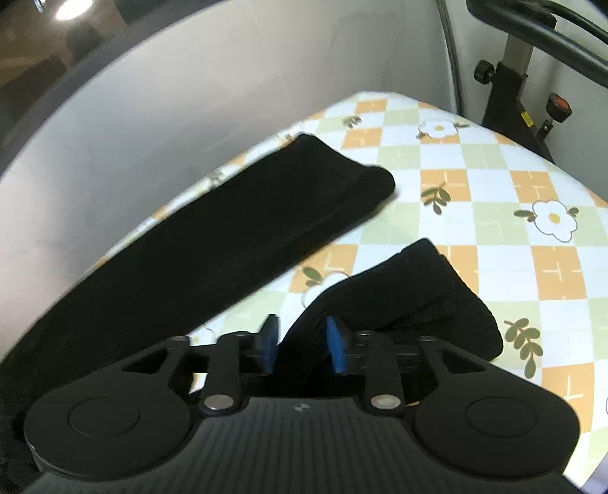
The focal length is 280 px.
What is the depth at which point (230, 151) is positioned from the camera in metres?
0.630

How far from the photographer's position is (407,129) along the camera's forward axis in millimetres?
351

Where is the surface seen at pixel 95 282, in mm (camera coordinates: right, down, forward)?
(-319, 44, 353)

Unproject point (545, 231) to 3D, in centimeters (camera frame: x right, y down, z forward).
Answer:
(22.4, -2.1, 19.3)

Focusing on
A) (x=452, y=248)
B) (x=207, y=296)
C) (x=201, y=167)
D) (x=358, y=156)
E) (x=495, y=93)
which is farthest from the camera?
(x=201, y=167)

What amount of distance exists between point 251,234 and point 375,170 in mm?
144

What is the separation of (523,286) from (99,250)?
81.8 cm

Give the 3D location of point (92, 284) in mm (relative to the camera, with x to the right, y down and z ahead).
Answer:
(-328, 48, 353)

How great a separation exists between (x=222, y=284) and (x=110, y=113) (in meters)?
0.481

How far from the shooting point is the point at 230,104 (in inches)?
21.89

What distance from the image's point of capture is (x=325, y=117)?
1.456ft

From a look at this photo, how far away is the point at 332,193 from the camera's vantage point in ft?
0.958

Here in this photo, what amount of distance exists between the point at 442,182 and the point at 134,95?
57.4 cm

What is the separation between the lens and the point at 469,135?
1.003 feet

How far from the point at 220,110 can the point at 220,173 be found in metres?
0.234

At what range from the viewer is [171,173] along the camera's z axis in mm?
591

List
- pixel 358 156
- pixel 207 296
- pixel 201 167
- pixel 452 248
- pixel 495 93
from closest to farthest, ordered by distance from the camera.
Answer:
1. pixel 452 248
2. pixel 207 296
3. pixel 358 156
4. pixel 495 93
5. pixel 201 167

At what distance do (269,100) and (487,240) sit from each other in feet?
1.844

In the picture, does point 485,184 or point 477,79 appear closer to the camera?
point 485,184

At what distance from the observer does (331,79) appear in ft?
2.021

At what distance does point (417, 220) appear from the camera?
9.97 inches

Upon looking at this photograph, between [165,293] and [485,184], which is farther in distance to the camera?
[165,293]

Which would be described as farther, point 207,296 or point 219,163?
point 219,163
